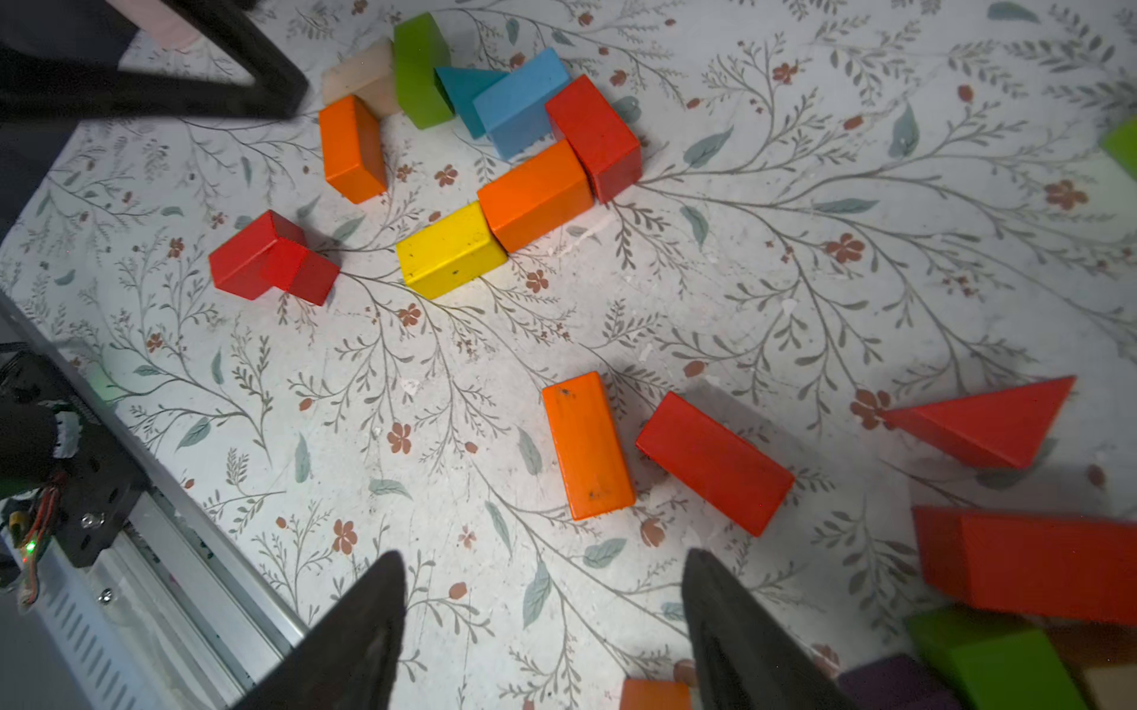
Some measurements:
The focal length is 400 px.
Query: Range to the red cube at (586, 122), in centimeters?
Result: 22.6 cm.
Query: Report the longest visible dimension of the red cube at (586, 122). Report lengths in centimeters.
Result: 6.6 cm.
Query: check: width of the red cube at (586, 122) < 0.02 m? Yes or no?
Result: No.
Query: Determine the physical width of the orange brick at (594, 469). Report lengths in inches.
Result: 1.2 in.
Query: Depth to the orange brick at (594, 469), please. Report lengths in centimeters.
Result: 18.3 cm.
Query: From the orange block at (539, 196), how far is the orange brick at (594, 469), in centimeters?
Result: 14.1 cm.
